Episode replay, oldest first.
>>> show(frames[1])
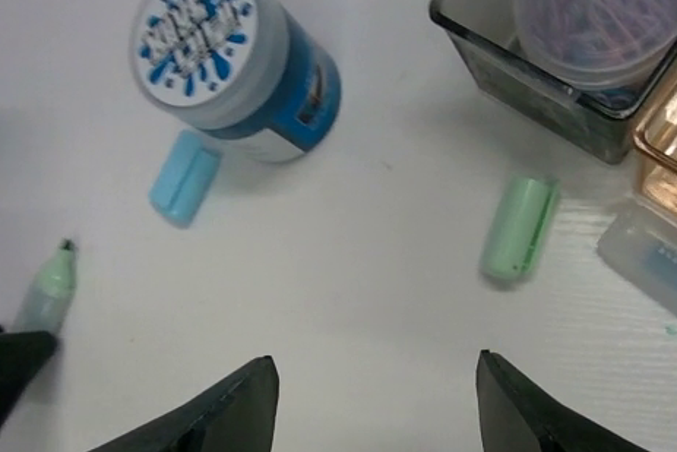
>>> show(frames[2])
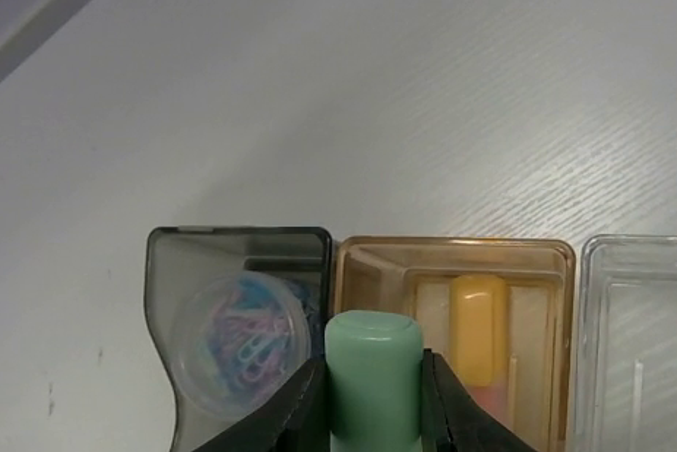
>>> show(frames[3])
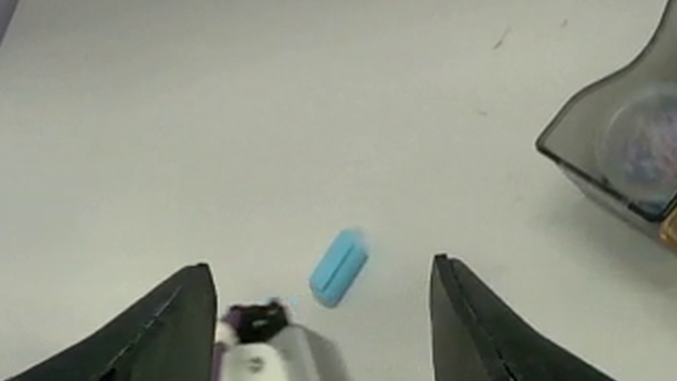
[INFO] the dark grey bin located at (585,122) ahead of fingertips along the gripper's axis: 20.0 centimetres.
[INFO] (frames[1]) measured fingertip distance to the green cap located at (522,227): 10.2 centimetres.
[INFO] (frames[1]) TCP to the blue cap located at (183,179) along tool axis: 14.4 centimetres.
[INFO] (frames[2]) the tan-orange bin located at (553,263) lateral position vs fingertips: 5.7 centimetres right.
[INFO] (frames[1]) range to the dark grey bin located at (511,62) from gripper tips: 10.7 centimetres.
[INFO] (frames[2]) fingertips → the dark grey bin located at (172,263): 11.4 centimetres.
